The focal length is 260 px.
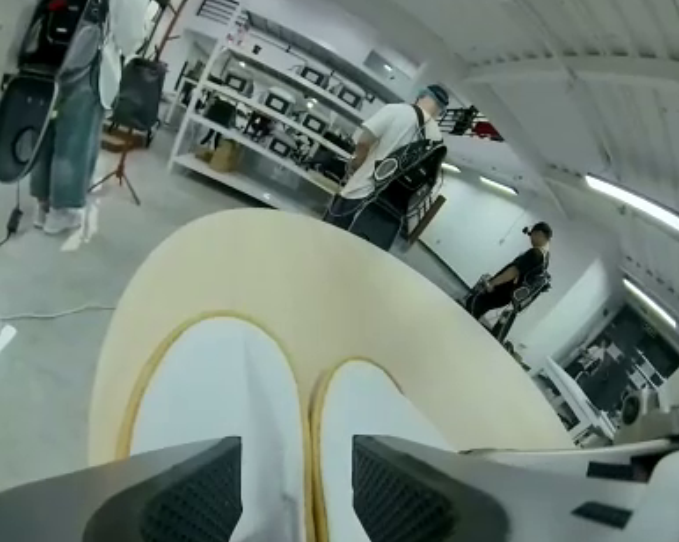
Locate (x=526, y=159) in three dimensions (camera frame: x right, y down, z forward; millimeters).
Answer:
(3027, -1859, 3863)

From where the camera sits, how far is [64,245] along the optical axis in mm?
989

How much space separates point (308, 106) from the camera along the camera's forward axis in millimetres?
2871

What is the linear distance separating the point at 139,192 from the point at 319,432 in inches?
99.86

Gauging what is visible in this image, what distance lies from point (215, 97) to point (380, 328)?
3.372 m

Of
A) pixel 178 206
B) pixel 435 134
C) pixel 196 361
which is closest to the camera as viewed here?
pixel 196 361

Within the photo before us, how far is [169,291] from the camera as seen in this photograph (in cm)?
21.7

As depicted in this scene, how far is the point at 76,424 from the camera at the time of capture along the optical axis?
19.86 inches

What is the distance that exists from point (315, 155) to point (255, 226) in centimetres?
315.4

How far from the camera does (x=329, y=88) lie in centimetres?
275.0

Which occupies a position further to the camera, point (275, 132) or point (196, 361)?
point (275, 132)

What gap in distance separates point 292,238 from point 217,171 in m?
2.881

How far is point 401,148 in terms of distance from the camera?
56.56 inches

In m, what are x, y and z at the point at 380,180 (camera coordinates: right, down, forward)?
(0.228, -0.493, 1.446)

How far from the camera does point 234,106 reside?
2.711 meters

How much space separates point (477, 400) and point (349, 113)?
124.66 inches

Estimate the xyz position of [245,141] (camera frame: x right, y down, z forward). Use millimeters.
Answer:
(-985, -1443, 2709)

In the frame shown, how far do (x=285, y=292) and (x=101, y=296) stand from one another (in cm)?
117.0

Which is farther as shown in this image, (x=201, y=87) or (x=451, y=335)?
(x=201, y=87)

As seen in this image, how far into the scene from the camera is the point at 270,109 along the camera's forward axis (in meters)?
2.600

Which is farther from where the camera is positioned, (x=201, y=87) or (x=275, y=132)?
(x=275, y=132)

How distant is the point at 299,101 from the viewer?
9.387 ft

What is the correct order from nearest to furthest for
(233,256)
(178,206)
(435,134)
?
(233,256) < (435,134) < (178,206)
